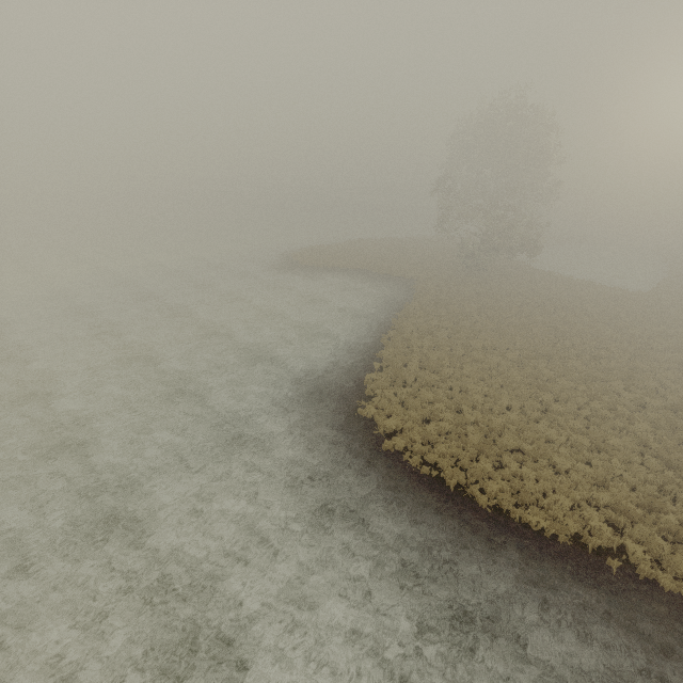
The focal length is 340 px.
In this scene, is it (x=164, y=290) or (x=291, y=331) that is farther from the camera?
(x=164, y=290)

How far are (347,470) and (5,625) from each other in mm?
10451

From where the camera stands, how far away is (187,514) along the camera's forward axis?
11852mm

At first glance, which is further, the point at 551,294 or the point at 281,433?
the point at 551,294

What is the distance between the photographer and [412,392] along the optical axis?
1795cm

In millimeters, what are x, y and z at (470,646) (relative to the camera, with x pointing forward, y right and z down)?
(8883, 3345, 7925)

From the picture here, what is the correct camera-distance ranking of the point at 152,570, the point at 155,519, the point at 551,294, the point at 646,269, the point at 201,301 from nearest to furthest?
the point at 152,570
the point at 155,519
the point at 201,301
the point at 551,294
the point at 646,269

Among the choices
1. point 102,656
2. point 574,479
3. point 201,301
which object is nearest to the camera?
point 102,656

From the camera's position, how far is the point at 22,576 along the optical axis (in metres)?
9.95

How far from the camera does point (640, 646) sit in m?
8.98

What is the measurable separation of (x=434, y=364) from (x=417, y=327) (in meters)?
6.27

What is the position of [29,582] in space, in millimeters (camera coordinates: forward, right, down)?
(9836, -8991, 6931)

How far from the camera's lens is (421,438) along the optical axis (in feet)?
49.4

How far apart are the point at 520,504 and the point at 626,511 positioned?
351 cm

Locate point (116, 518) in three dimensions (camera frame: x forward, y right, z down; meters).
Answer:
(11.66, -7.67, 6.03)

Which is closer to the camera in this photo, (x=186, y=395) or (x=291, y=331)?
(x=186, y=395)

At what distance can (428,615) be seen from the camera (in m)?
9.45

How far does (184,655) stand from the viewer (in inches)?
336

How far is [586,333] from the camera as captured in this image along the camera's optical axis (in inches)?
1045

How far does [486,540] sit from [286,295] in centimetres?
2542

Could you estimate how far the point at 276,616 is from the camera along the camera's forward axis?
9.33m
